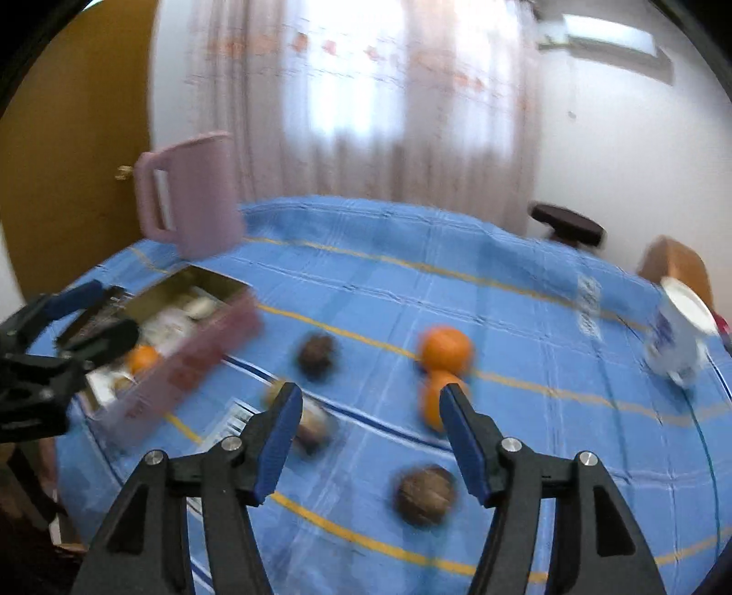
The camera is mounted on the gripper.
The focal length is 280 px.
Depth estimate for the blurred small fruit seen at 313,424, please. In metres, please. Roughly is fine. Estimated at 0.16 m.
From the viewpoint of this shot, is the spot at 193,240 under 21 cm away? No
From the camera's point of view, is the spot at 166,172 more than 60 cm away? No
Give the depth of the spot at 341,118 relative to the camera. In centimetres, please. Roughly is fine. 102 cm from the camera.
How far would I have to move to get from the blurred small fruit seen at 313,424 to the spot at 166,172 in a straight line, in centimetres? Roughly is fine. ~46 cm
